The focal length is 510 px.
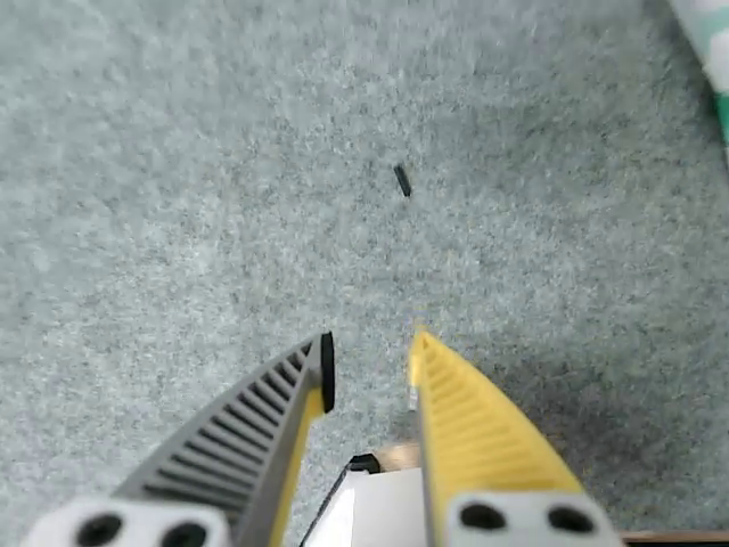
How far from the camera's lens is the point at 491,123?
20.5cm

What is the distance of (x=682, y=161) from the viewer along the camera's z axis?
8.06 inches

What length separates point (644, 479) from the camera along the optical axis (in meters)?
0.237

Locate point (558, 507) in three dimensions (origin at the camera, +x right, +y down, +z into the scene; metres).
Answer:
(0.029, 0.034, 0.075)

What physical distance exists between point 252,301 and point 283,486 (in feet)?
0.445

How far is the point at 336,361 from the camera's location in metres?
0.227

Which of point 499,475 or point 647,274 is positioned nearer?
point 499,475

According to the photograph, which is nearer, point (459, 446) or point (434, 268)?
point (459, 446)

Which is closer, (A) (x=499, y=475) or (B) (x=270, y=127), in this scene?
(A) (x=499, y=475)

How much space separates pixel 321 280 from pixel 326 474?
92 mm

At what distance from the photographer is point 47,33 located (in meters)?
0.205

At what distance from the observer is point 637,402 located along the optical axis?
0.748ft

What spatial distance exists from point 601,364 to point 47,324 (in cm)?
24.5

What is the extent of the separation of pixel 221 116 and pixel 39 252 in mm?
99

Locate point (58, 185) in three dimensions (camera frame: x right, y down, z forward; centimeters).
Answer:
(-12.7, -3.7, 21.6)

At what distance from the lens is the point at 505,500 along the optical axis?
0.076 metres

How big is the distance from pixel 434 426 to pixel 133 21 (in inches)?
7.69

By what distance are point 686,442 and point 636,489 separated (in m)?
0.031

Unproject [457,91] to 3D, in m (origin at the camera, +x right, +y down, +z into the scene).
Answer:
(0.037, -0.072, 0.203)

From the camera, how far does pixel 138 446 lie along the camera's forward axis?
0.240 meters

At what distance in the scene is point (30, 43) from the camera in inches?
8.10
